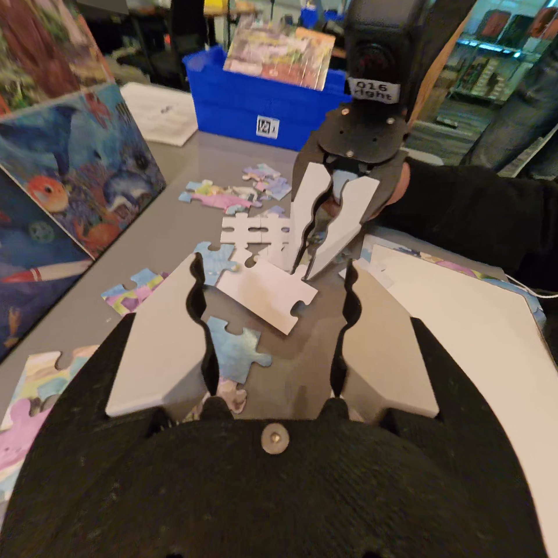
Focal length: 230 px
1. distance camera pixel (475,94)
427.0 centimeters
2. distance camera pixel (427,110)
357.6 centimeters
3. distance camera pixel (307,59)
51.0 centimeters
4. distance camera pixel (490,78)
404.7 centimeters
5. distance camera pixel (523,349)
23.1 centimeters
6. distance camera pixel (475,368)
21.0 centimeters
